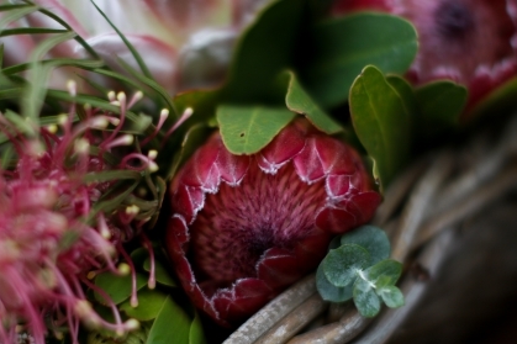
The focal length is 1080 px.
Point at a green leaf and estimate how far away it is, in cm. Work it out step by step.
Pixel: (380, 122)
Opposite edges: (367, 67), (394, 175)
Span in pixels = sqrt((394 - 367)^2 + (175 - 67)^2) = 111 px
Physical span: about 3.6 cm
Depth = focal length * physical span / span in pixels = 1080 * 3.6 / 111 = 35.0 cm
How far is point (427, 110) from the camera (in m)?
0.376
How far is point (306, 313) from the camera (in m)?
0.332
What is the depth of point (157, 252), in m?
0.346
